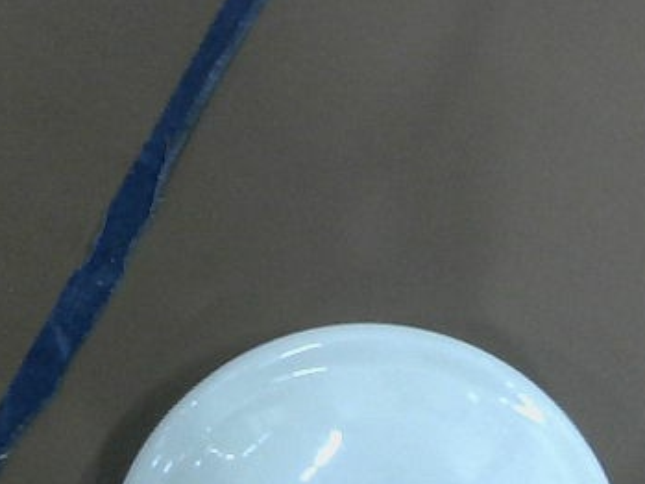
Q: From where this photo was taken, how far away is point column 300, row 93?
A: about 0.185 meters
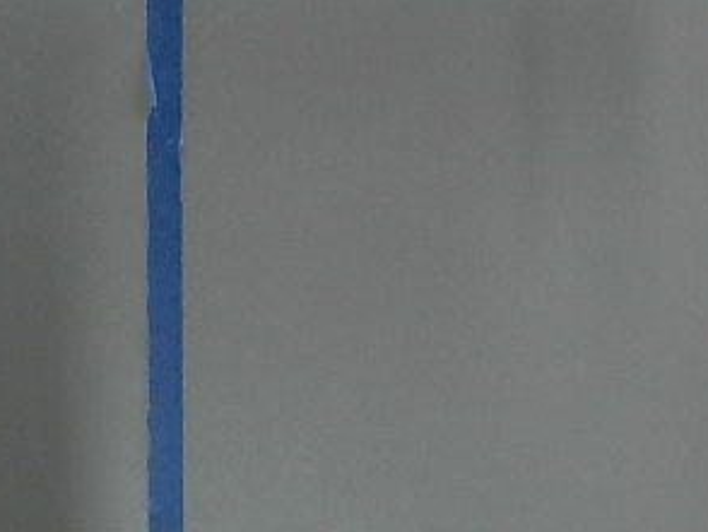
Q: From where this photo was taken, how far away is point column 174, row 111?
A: about 0.323 meters
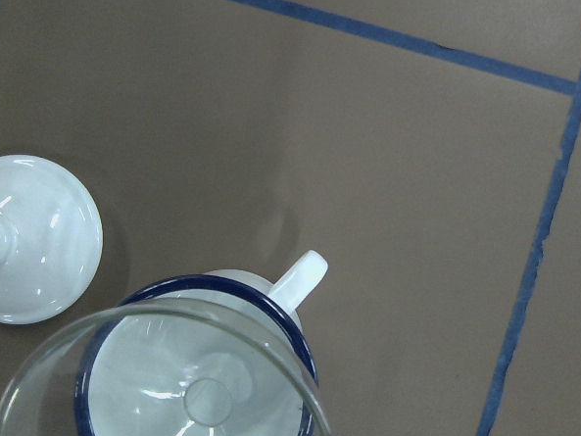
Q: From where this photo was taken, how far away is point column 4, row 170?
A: about 0.284 meters
